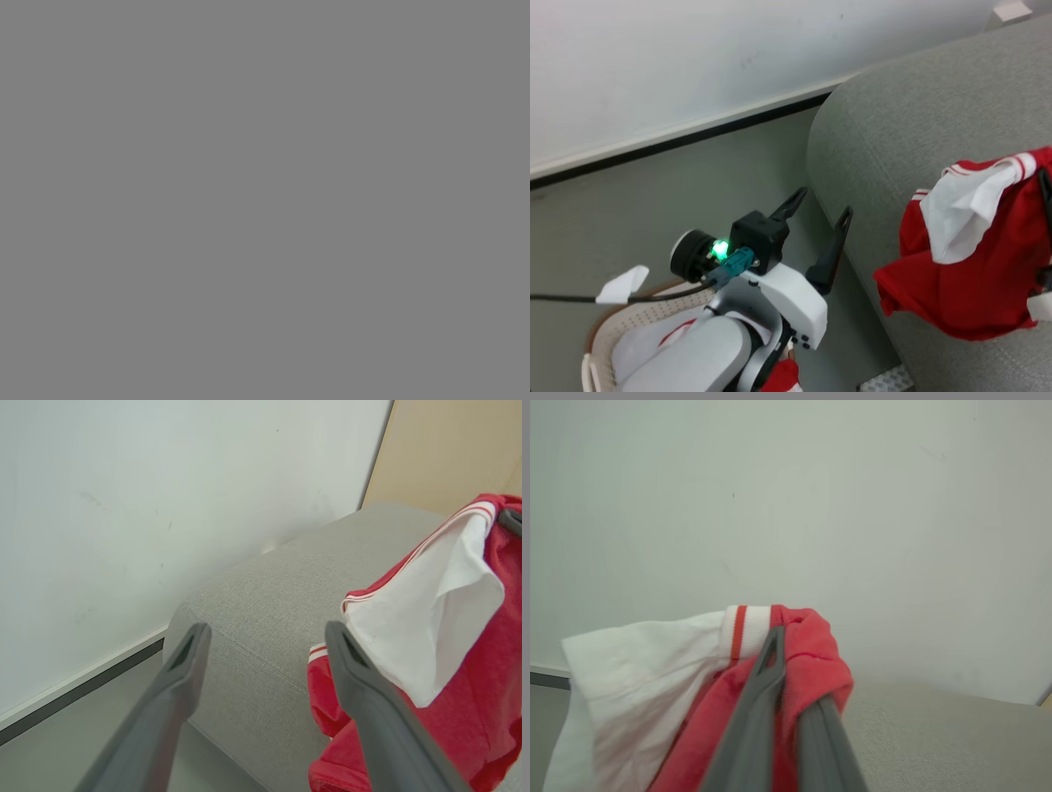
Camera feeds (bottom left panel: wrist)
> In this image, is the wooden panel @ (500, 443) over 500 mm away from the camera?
Yes
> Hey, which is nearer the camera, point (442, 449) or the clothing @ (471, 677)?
The clothing @ (471, 677)
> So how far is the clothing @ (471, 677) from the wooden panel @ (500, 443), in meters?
1.197 m
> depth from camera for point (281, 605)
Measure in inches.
18.2 in
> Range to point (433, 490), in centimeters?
115.0 cm
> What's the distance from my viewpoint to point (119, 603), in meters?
0.647 m
